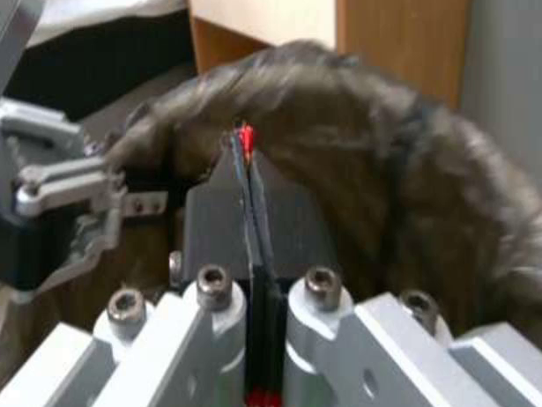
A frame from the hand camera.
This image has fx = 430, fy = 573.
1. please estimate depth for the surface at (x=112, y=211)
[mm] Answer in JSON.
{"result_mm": 197}
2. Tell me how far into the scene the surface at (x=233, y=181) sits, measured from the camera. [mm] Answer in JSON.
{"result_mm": 127}
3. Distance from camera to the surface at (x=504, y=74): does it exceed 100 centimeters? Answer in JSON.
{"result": false}
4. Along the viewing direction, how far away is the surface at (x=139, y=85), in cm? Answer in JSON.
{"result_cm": 86.6}
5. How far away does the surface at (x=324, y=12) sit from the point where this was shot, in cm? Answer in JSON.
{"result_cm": 56.3}
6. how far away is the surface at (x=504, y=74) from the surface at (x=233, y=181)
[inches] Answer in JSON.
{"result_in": 30.1}
